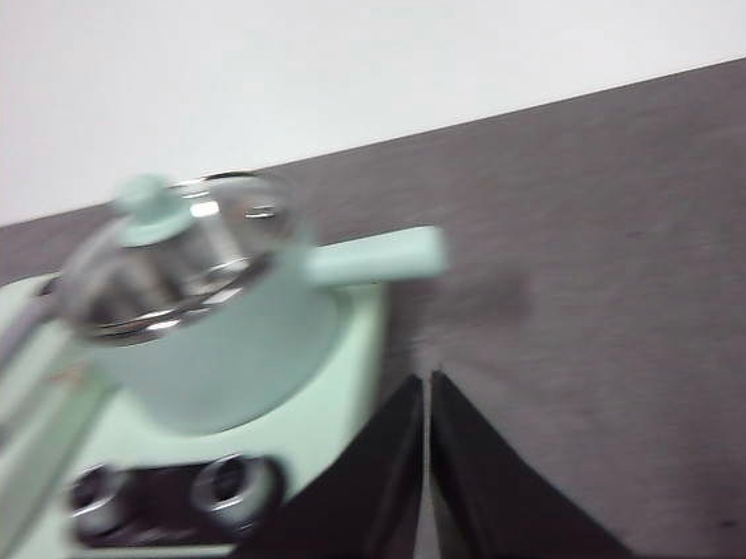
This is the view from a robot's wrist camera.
Is the arm lined up on the straight side handle at (x=381, y=255), give or take 2 inches?
No.

Is the arm lined up on the small steamer at (x=227, y=347), give or take 2 inches?
No.

What's the remaining forward stroke to the straight side handle at (x=381, y=255)?
About 8.8 inches.

The lid at (x=189, y=246) on the left side of the tool?
Yes.

